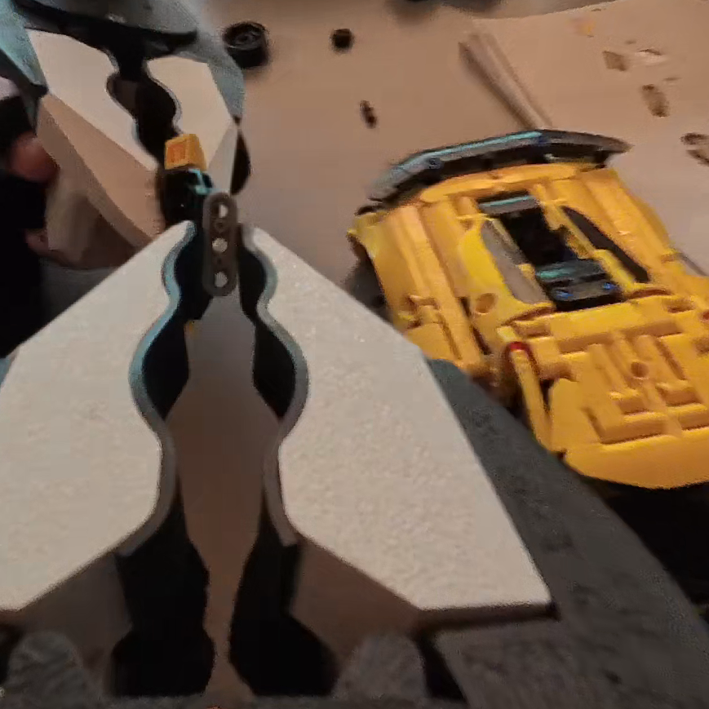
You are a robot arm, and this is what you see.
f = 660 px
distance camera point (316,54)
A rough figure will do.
approx. 0.42 m

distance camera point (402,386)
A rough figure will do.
approx. 0.09 m

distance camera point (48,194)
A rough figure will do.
approx. 0.20 m

